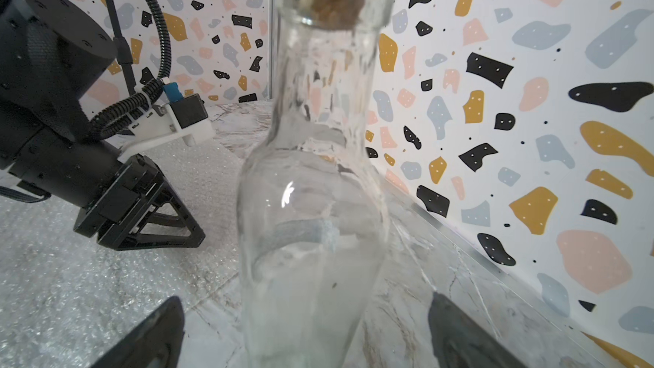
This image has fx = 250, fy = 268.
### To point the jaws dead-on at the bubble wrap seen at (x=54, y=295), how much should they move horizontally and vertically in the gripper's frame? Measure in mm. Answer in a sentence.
In the tool frame, pointing the fingers straight at the bubble wrap seen at (x=54, y=295) calls for a shift of 242 millimeters left and 120 millimeters down.

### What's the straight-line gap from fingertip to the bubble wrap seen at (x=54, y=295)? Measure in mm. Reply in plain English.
Straight-line range from the fingertips to the bubble wrap: 286 millimeters.

